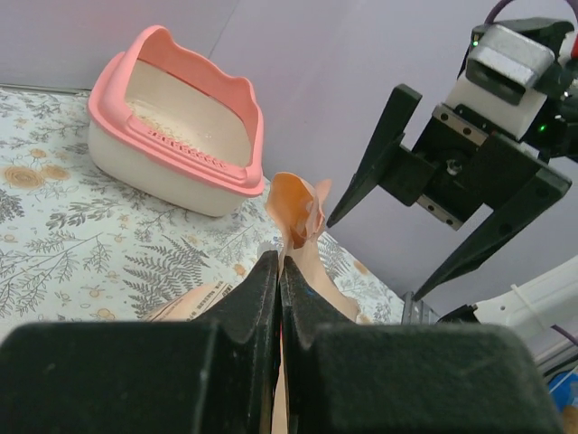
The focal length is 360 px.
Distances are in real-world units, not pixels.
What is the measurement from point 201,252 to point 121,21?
0.452 meters

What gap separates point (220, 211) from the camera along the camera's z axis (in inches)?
22.08

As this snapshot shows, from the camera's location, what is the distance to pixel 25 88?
1.774ft

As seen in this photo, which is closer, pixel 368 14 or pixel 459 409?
pixel 459 409

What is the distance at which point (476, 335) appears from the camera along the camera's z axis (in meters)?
0.032

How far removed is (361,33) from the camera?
2.445 feet

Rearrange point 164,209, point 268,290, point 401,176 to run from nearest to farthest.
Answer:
1. point 268,290
2. point 401,176
3. point 164,209

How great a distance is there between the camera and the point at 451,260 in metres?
0.259

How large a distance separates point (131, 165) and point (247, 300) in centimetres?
43.4

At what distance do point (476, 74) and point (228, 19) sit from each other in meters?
0.760

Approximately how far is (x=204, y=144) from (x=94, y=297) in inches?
18.80

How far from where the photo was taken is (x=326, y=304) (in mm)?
91

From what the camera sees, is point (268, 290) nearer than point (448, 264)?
Yes

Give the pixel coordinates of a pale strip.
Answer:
(311,262)

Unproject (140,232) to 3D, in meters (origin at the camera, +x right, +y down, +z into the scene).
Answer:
(-0.182, 0.016, 0.454)

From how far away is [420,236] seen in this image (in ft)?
2.618

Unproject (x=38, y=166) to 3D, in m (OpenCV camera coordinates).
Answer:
(-0.301, -0.066, 0.433)

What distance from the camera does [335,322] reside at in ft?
0.255
